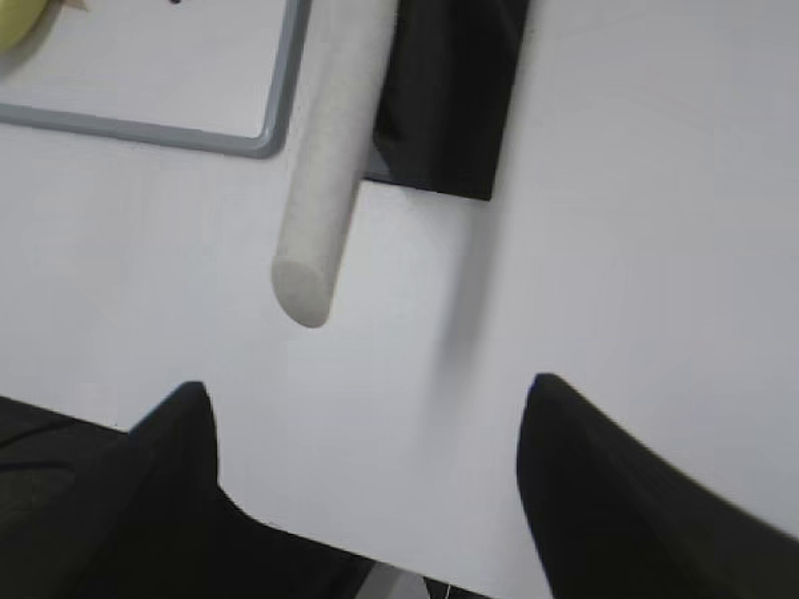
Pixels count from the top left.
Query: Along the line the hand is pointing, how far ahead of the fingertips does the black stand at (445, 93) lie (cm)?
Result: 22.6 centimetres.
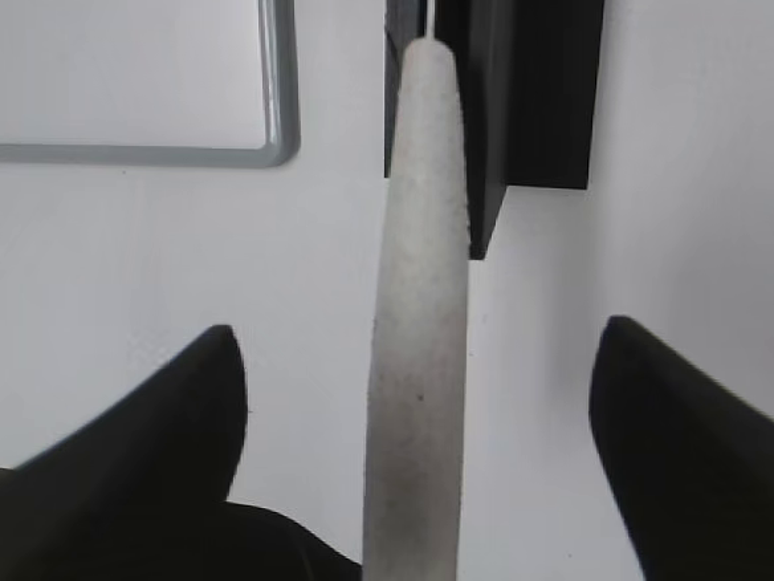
Query: Along the line the hand is pointing, how far ahead of the fingertips does the black stand at (530, 64) lie (cm)?
Result: 14.1 centimetres.
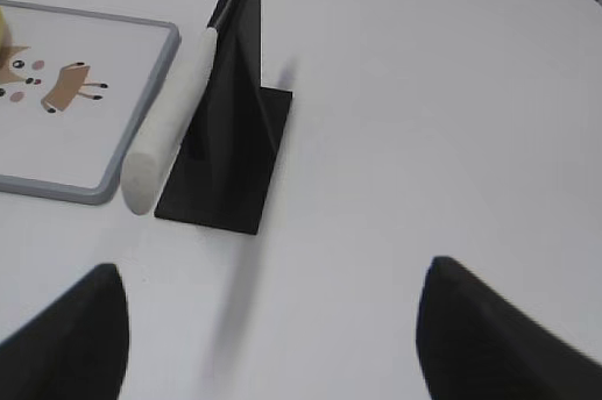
Query: Along the line the hand is pointing, how far ahead of the fingertips does the stand at (229, 150) lie (cm)?
Result: 29.8 centimetres.
